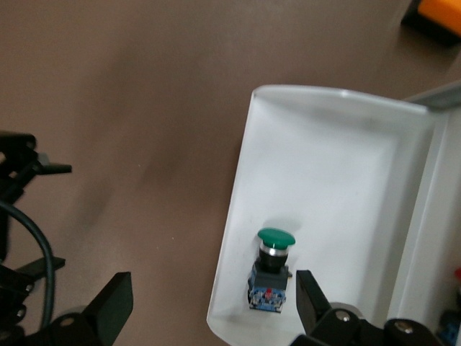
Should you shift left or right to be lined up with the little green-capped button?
right
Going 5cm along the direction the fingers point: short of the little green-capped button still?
yes
